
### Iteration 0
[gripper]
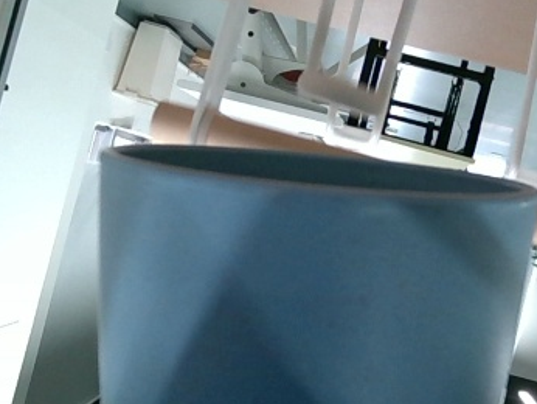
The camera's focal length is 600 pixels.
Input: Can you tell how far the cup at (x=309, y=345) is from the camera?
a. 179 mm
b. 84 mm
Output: b
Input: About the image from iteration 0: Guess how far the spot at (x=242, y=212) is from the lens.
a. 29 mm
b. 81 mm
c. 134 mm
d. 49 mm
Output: b

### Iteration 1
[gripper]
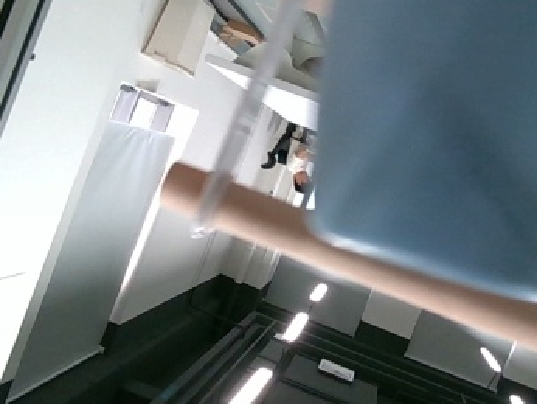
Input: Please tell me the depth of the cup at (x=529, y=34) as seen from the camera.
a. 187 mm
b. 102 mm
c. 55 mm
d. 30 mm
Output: b
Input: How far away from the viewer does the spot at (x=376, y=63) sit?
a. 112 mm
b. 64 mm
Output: a
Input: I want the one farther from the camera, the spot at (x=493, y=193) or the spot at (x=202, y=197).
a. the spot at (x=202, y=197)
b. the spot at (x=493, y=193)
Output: a
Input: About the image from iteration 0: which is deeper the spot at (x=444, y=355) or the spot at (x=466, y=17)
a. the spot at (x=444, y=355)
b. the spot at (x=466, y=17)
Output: b
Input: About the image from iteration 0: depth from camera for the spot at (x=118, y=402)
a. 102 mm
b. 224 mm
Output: a
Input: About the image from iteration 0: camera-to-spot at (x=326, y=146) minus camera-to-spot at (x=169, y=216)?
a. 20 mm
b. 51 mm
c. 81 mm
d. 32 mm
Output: c
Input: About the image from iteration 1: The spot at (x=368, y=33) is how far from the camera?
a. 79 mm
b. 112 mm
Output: b
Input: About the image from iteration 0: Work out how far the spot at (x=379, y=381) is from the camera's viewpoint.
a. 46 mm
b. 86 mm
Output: b
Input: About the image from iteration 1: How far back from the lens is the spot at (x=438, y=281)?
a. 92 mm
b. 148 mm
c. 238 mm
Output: b
